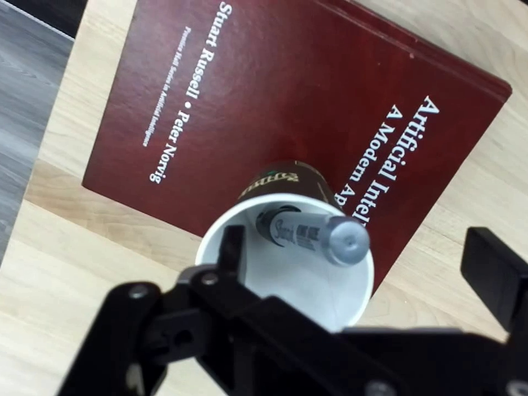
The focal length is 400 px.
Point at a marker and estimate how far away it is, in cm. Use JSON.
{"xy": [325, 234], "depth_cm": 16.0}
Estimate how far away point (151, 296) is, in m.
0.105
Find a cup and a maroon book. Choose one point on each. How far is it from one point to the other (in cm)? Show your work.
Cup: at (325, 289), depth ≈ 23.0 cm
Maroon book: at (262, 81), depth ≈ 26.9 cm
Difference in the image plane ≈ 13.5 cm
Depth difference = 26.9 - 23.0 = 3.9 cm
Distance = √(difference in the image plane² + depth difference²) = √(13.5² + 3.9²) = 14.1 cm
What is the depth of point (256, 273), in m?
0.245
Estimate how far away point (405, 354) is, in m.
0.089
